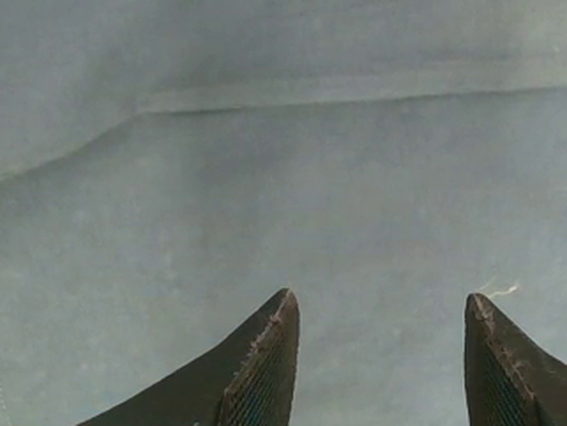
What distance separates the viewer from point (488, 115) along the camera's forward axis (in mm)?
225

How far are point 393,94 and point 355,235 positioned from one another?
48mm

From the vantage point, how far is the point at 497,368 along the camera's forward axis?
0.330 ft

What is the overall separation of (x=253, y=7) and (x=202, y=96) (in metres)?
0.03

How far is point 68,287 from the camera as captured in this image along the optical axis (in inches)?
8.72

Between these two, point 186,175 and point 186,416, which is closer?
point 186,416

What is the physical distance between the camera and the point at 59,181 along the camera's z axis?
213mm

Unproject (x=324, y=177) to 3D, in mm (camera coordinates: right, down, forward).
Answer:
(14, -11, 223)

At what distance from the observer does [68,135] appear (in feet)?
0.69

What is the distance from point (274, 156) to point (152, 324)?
6.6 cm

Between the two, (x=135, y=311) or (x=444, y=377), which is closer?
(x=135, y=311)

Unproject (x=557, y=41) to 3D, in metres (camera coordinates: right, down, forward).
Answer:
(0.092, -0.058, 0.221)

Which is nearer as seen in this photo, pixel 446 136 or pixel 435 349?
pixel 446 136

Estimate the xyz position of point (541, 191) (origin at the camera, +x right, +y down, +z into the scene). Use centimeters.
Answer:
(9.1, -0.8, 23.5)

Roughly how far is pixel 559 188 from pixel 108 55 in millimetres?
154

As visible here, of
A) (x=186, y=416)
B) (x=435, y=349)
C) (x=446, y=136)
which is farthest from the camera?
(x=435, y=349)

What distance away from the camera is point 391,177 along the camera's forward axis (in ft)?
0.74

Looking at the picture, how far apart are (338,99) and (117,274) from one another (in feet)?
0.29

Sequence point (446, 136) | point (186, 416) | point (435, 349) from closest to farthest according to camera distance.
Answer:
point (186, 416), point (446, 136), point (435, 349)

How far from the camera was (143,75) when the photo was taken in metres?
0.21

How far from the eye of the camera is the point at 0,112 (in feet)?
0.68

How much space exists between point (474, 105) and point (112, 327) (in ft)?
0.45

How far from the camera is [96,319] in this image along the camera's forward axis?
22.5 cm
